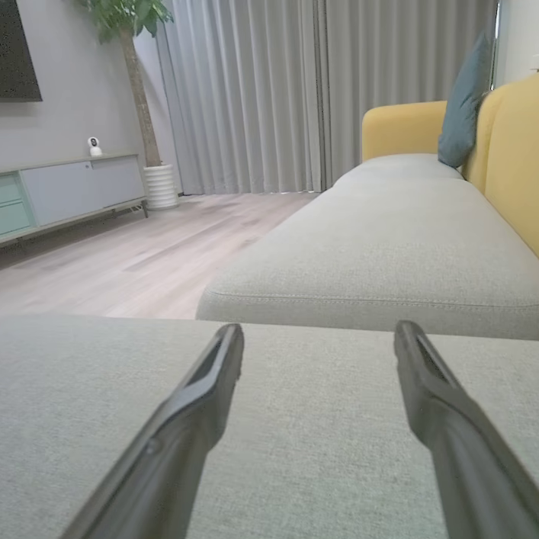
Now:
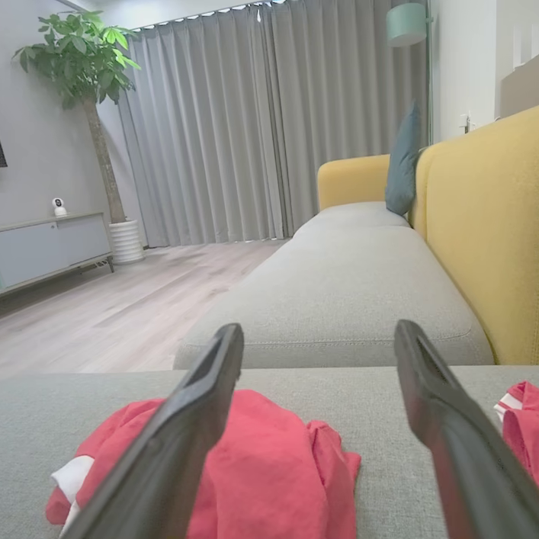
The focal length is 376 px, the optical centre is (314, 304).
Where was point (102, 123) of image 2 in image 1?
[139, 58]
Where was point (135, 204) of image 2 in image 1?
[171, 148]
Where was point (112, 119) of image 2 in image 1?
[149, 54]
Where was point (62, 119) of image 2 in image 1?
[99, 53]
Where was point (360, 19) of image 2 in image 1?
out of view
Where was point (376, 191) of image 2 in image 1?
[428, 141]
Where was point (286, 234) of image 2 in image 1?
[324, 186]
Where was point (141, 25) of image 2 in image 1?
out of view
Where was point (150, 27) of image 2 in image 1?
out of view
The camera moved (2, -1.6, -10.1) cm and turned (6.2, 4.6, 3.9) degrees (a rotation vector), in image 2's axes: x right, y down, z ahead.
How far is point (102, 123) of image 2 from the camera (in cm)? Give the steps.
Match in image 1: (139, 58)
Lens distortion: small
Corrected for the turn = (139, 58) rotated by (-6.2, -4.6, -3.9) degrees = (98, 117)
Shift in y = 117 - 123 = -6 px, too small to triangulate
Depth ≈ 333.4 cm
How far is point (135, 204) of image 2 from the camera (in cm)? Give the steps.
Match in image 1: (171, 148)
Lens distortion: small
Corrected for the turn = (171, 148) rotated by (-6.2, -4.6, -3.9) degrees = (132, 200)
Shift in y = 200 - 204 = -4 px, too small to triangulate
Depth ≈ 385.1 cm
